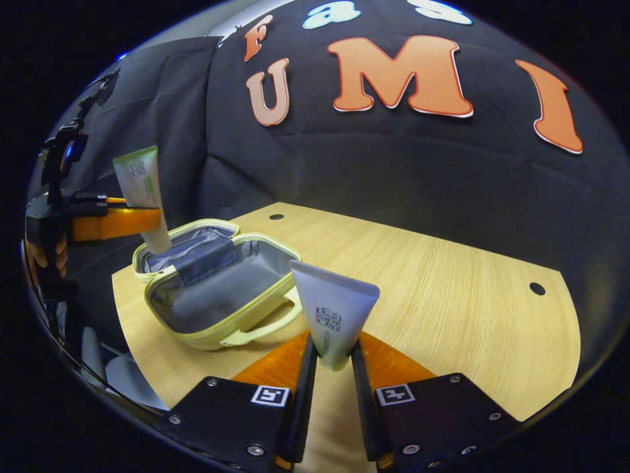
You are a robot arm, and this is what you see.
Which sits in front relative to the camera, the spot at pixel (383, 305) or the spot at pixel (419, 146)? Answer: the spot at pixel (383, 305)
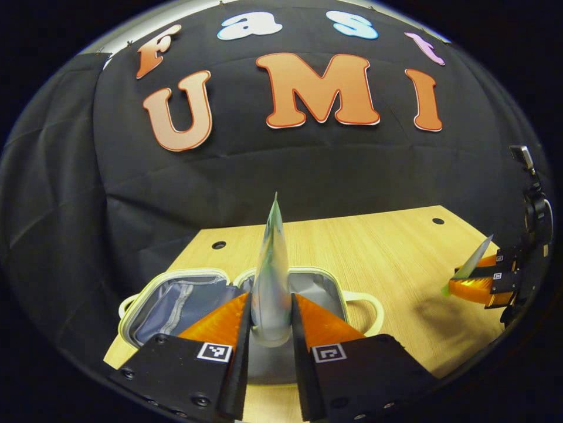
Which sits in front relative to the camera, the spot at pixel (215, 263) or the spot at pixel (173, 252)? Answer: the spot at pixel (215, 263)
